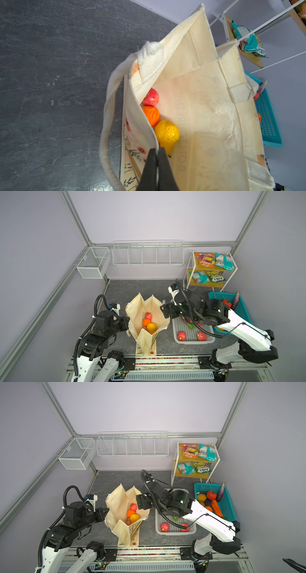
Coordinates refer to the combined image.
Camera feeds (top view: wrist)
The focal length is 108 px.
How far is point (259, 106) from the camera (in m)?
0.662
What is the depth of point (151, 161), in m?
0.076
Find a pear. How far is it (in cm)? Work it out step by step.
Position in the image: (167, 134)
Opposite edges: (157, 124), (175, 144)
Apparent size = sqrt((175 - 157)**2 + (144 - 124)**2) = 27 px
True size ~ 6.8 cm
Depth = focal length * true size / apparent size = 108 * 6.8 / 27 = 27.2 cm
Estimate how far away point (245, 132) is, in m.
0.223
